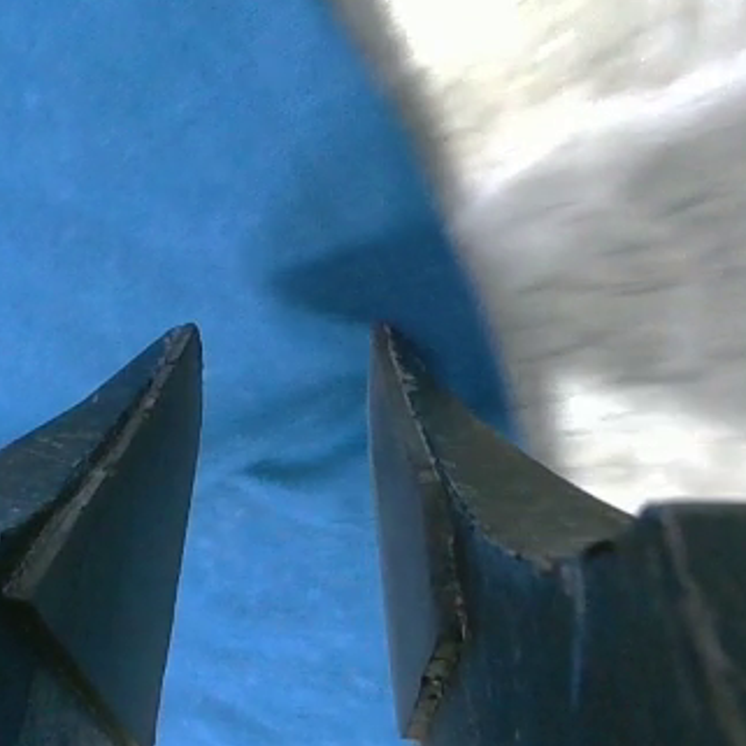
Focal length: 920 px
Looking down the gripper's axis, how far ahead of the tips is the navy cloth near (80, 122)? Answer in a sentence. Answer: To be level with the navy cloth, the gripper must still advance 4.6 centimeters.
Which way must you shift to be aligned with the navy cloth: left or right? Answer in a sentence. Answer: To grasp the navy cloth, the jaws have to slide left.
